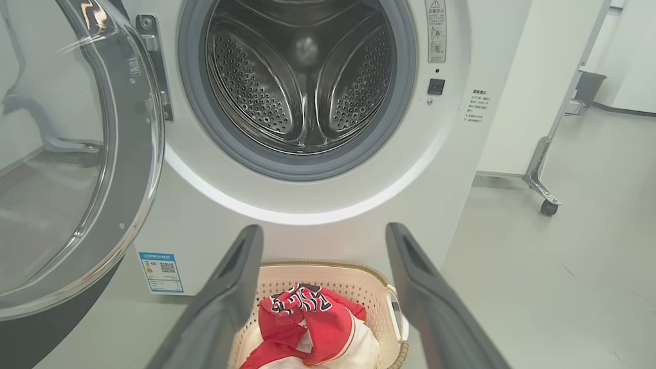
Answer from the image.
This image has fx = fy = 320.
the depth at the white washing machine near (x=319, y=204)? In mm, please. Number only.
537
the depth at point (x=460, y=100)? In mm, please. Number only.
435
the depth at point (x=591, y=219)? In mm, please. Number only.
1043
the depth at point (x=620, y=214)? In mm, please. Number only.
1093
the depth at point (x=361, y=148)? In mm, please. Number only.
488
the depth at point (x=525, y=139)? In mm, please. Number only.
1079
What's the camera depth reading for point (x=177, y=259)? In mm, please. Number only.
578
